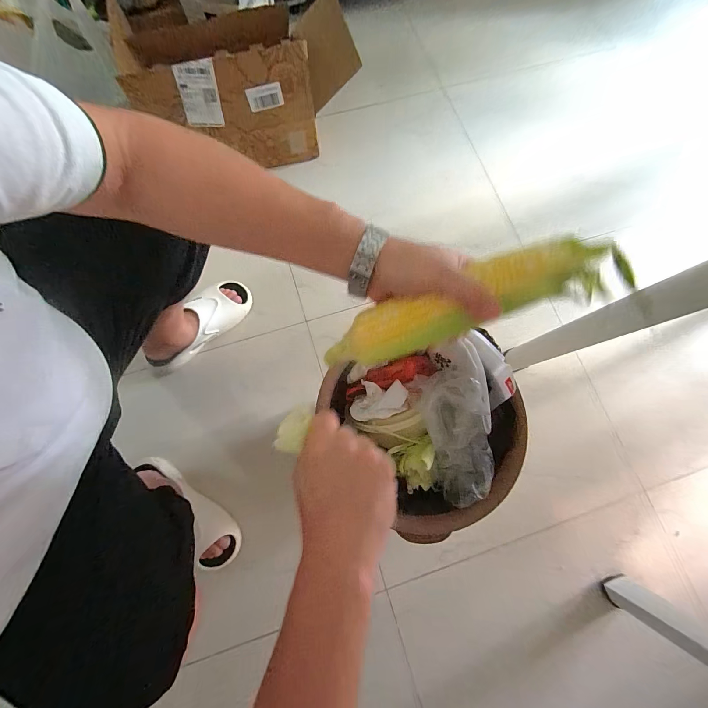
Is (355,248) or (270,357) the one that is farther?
(270,357)

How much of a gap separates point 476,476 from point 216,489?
0.547 metres

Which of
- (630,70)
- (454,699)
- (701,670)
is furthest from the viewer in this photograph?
(630,70)

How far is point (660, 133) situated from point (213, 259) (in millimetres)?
1396

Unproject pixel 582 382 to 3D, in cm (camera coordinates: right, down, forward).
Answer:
(54.7, 6.8, 71.6)

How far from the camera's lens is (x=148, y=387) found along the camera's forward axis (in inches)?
27.04

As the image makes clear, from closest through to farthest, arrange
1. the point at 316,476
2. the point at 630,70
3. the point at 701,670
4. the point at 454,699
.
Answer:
the point at 316,476, the point at 454,699, the point at 701,670, the point at 630,70

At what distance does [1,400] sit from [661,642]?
1.289m

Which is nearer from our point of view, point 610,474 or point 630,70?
point 610,474

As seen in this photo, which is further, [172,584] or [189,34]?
[189,34]

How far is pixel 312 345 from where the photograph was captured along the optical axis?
28.66 inches

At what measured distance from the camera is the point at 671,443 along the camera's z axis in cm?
69.1

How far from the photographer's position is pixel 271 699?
190 millimetres

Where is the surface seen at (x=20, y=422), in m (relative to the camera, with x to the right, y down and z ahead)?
(-0.227, 0.046, 0.204)

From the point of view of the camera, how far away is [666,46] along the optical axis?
0.983 meters

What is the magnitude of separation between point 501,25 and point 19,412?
1.527m

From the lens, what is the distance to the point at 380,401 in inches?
18.02

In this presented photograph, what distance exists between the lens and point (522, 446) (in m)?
0.400

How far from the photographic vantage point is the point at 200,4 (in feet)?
2.425

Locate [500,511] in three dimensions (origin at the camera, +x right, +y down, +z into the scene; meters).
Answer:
(0.320, 0.343, 0.653)

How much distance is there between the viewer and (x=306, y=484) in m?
0.247

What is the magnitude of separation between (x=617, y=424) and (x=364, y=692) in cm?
79.4

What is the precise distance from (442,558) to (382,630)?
18.2cm
